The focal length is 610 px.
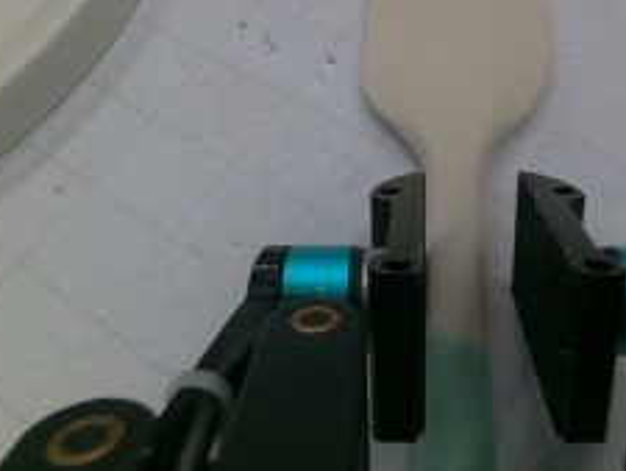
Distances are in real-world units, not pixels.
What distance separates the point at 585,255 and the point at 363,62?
7.9 cm

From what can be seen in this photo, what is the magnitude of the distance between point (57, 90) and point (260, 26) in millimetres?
47

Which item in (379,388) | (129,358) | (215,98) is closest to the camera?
(379,388)

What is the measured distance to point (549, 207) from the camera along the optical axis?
0.08m

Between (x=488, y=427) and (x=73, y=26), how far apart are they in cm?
12.1

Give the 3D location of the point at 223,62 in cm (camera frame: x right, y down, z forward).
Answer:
(-2.0, -4.0, 14.3)

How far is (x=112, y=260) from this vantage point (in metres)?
0.13

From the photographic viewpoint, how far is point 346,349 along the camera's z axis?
0.06 m

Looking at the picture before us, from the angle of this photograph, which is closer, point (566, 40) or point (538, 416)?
point (538, 416)

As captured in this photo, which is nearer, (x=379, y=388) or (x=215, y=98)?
(x=379, y=388)

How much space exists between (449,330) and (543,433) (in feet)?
0.08

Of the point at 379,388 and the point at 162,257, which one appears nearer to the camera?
the point at 379,388

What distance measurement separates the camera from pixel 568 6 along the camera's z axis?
131 mm

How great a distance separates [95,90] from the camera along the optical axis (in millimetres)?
146

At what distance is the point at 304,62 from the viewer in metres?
0.14

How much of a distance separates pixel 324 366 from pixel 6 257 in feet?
0.30

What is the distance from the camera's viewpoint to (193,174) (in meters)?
0.13

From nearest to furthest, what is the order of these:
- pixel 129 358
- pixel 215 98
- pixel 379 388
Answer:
pixel 379 388, pixel 129 358, pixel 215 98

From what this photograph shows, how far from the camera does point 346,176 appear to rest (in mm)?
124

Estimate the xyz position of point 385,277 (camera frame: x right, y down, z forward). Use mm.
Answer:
(9, 5, 71)

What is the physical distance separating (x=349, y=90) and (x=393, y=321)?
0.07 metres

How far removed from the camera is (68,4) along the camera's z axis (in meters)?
0.14

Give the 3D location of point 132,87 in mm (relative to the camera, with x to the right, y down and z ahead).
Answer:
(-40, -34, 144)
